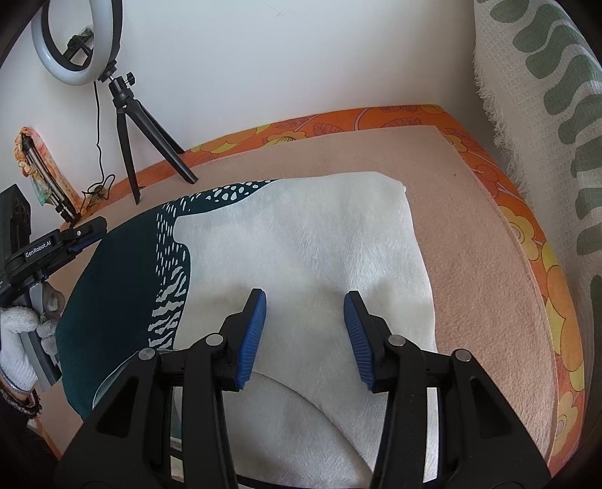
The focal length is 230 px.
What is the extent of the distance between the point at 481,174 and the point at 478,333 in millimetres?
183

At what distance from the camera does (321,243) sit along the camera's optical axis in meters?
0.130

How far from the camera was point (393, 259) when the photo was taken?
0.386 ft

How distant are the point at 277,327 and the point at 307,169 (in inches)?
7.38

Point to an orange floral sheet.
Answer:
[546, 263]

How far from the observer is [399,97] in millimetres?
314

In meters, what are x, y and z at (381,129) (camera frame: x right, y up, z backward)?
(0.108, 0.148, -0.281)

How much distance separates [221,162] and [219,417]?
319 millimetres

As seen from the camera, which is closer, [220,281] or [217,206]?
[220,281]

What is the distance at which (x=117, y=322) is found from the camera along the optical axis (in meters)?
0.120

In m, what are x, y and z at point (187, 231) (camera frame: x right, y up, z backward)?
(-0.078, 0.003, -0.144)

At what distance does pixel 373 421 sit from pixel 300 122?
37.4 cm

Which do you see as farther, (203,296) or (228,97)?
(228,97)

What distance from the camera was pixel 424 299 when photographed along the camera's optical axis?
0.345ft

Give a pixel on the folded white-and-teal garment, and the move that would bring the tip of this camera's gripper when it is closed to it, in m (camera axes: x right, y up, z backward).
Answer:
(301, 245), offset (-0.002, 0.032, -0.002)

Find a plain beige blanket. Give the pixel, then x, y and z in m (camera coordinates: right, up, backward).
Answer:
(470, 263), at (0.136, -0.022, -0.151)

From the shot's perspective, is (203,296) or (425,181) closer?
(203,296)

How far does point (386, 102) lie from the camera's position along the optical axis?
32.4 centimetres

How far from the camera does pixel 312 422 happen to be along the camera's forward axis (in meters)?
0.082

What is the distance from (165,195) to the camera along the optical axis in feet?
0.979
